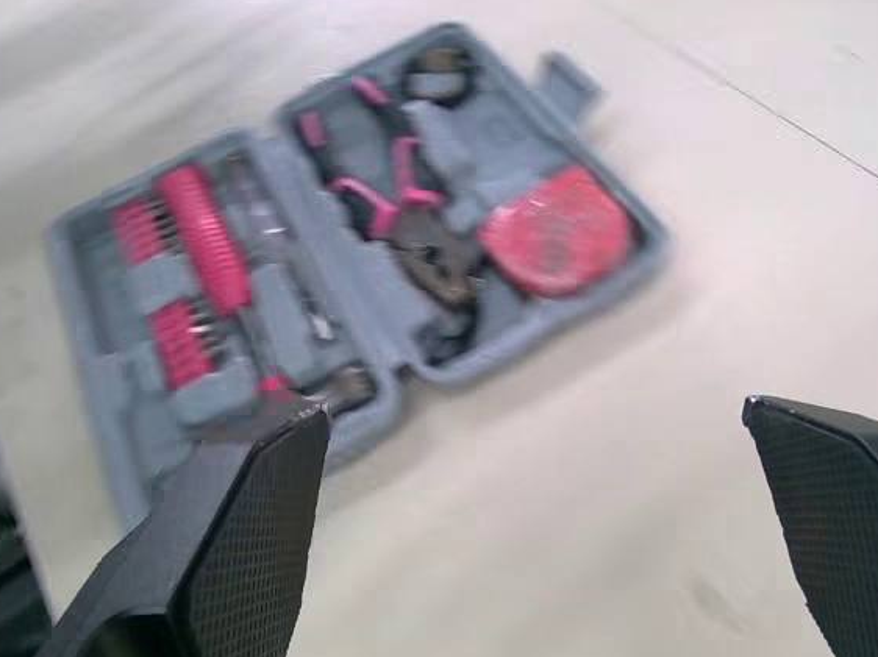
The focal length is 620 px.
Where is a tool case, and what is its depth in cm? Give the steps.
Location: (492, 145)
Edge pixels: (86, 399), (583, 143)
Size in the image = sqrt((583 - 86)^2 + (399 - 143)^2) = 559 px
Real size: about 25.2 cm
Depth = focal length * real size / size in the image = 620 * 25.2 / 559 = 27.9 cm
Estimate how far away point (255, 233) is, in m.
0.299
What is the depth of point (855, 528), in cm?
7.4
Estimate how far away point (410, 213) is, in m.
0.286
